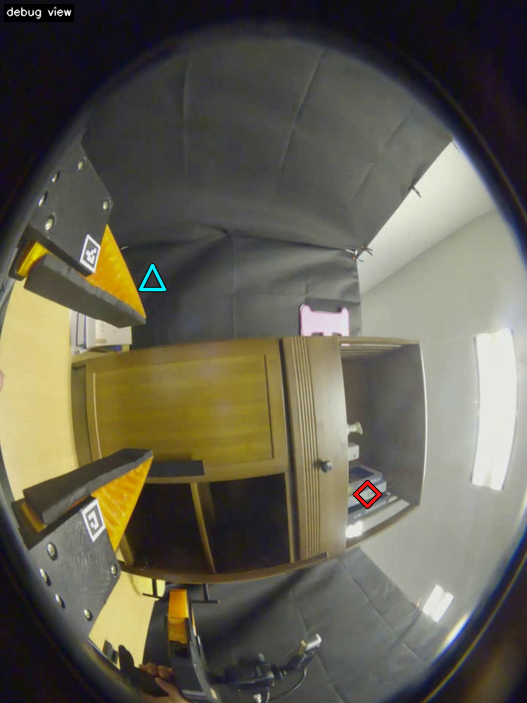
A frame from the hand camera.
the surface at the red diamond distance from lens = 537 millimeters
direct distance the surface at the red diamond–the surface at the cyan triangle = 1203 millimeters
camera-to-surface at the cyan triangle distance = 864 millimeters
